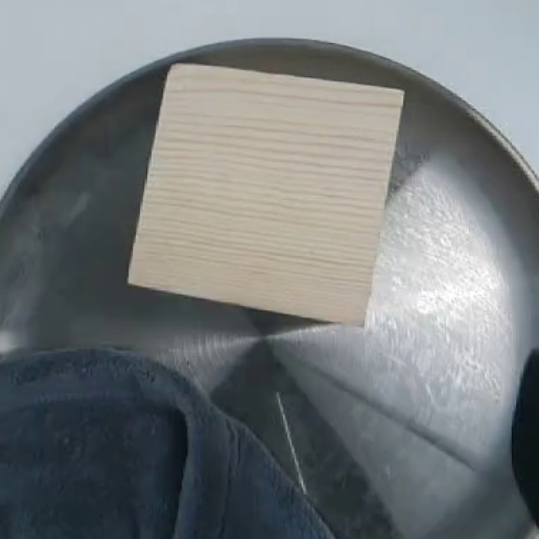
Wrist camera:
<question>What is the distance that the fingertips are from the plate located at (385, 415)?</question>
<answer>19.5 cm</answer>
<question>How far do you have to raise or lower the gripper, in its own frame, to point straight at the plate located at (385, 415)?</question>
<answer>10.2 cm down</answer>
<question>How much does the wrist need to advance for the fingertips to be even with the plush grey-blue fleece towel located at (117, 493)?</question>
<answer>14.3 cm</answer>
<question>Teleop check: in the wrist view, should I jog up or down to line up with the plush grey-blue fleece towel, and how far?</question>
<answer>13.3 cm down</answer>
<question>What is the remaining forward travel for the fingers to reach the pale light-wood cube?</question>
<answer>11.9 cm</answer>
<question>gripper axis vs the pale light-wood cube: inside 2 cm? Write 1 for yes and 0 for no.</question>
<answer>1</answer>
